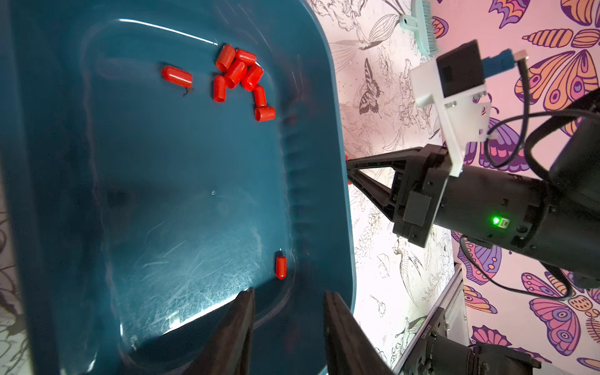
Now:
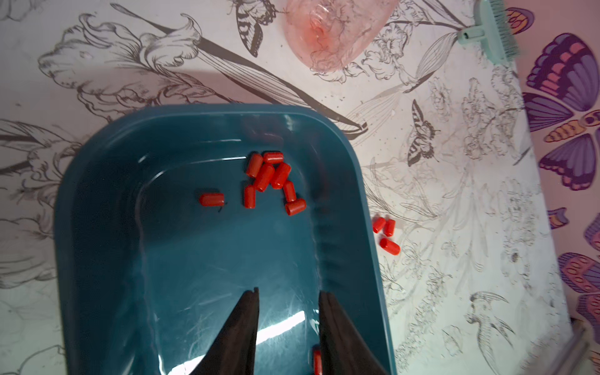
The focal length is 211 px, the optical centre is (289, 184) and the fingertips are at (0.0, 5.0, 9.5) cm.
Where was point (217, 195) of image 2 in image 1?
[184, 73]
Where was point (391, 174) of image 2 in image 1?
[346, 115]
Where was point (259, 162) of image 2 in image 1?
[231, 55]
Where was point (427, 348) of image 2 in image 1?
[366, 269]
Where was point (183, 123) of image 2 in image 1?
out of view
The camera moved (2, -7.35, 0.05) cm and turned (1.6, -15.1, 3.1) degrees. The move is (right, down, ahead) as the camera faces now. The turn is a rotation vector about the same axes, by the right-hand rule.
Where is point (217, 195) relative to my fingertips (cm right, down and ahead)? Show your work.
Same point in image 1: (184, 73)
Lens distortion: small
Without the rotation = (184, 73) rotated by (-1.6, 15.1, -3.1) degrees = (243, 94)
Shift in y = 94 - 195 = -101 px
Pixels from centre = 94 - 184 = -90 px
Depth = (focal length * move down - pixels from centre * move ahead) / shift = (211 * (-7.35) - (-90) * 0.05) / (-101) = (-1550.85 - (-4.5)) / (-101) = -1546.35 / (-101) = 15.3 cm
Right of the camera = (x - centre x) * depth / focal length = (217 - 289) * 15.3 / 211 = -5.2 cm
Down from the camera = (y - centre y) * depth / focal length = (195 - 184) * 15.3 / 211 = 0.8 cm
From the fingertips = (right, down, depth) - fingertips = (-5.2, 0.8, 15.3) - (0.0, 5.0, 9.5) = (-5.2, -4.2, 5.8) cm
Between the fingers? no
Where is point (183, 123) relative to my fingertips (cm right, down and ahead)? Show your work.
Same point in image 1: out of view, so can't triangulate
Depth by eye ~ 11.2 cm
Right of the camera ~ -5.6 cm
Down from the camera ~ -3.0 cm
From the fingertips = (right, down, depth) - fingertips = (-5.6, -3.0, 11.2) - (0.0, 5.0, 9.5) = (-5.6, -8.0, 1.7) cm
Between the fingers? no
